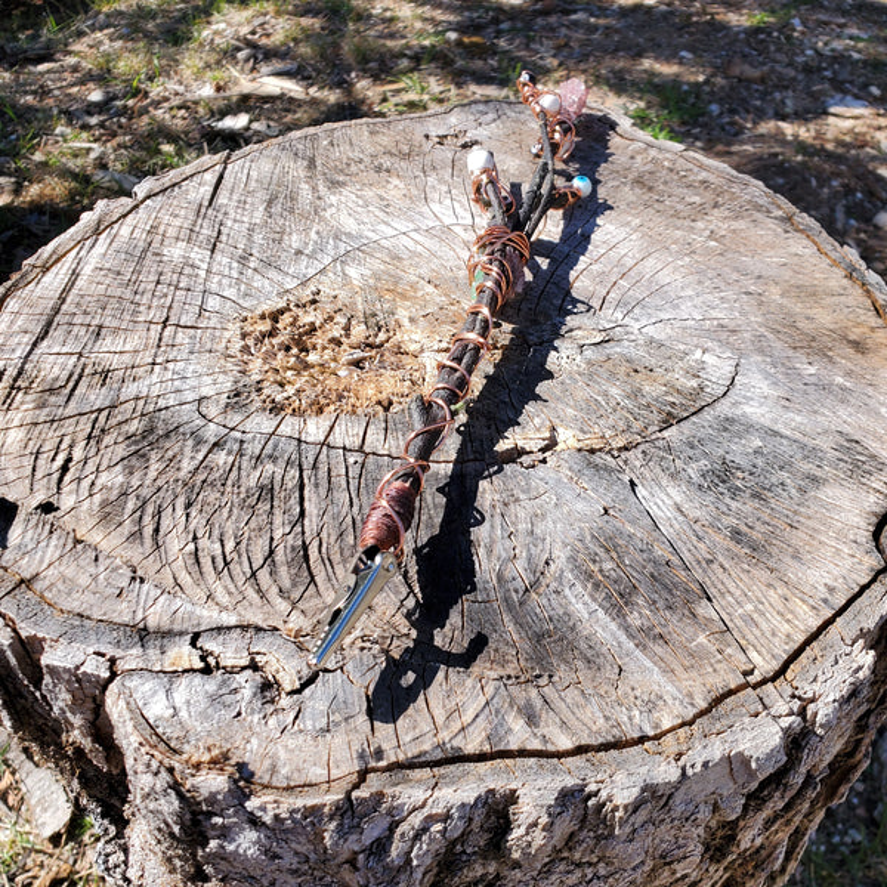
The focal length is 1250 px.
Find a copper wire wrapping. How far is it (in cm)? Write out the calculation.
Pixel: (416, 469)
Endpoints: (380, 549), (510, 229)
Size in the image = √((510 − 380)² + (549 − 229)²) = 345 px
True size ≈ 11.0 cm
Distance from the camera = focal length × true size / size in the image = 1250 × 11.0 / 345 = 39.9 cm
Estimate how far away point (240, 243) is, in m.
0.483
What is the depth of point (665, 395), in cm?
43.2
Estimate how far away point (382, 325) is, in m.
0.455
